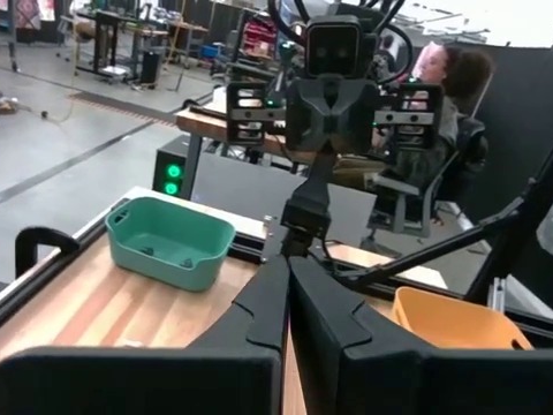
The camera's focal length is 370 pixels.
Question: Distance to point (199, 112) exceeds distance to the orange tray at pixel (459, 323) by how much?
A. 0.66 m
B. 1.17 m
Answer: B

Question: Tell me how far it is between the orange tray at pixel (459, 323) and point (15, 181).
A. 4.87 m
B. 2.79 m
Answer: B

Question: Compare the depth of point (466, 270) and point (429, 304). Which is farther?
A. point (466, 270)
B. point (429, 304)
Answer: A

Question: How far does point (410, 165) lie from the point of view of this shot?
A. 3.68 m
B. 1.98 m
C. 1.07 m
Answer: B

Question: Point (199, 112) and point (416, 200): distance?
A. 1.25 m
B. 4.94 m
C. 2.48 m
Answer: A

Question: Estimate depth: point (15, 181).
A. 3.90 m
B. 2.45 m
Answer: B

Question: depth from camera for point (416, 200)
A. 10.95 m
B. 6.29 m
C. 3.62 m
D. 2.08 m
Answer: D

